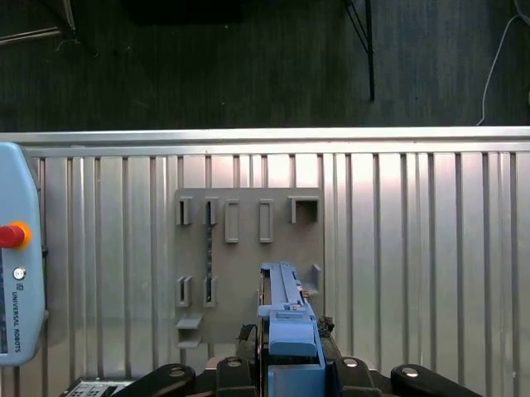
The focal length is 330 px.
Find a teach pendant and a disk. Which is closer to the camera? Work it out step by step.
Teach pendant: at (16, 289), depth: about 42.1 cm
Disk: at (286, 318), depth: about 14.1 cm
Compare the depths: 14.1 < 42.1
Closer to the camera: disk
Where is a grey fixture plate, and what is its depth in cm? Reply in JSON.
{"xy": [249, 257], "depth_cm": 45.5}
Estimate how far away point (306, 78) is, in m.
1.280
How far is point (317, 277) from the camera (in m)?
0.428
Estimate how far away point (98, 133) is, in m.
0.462
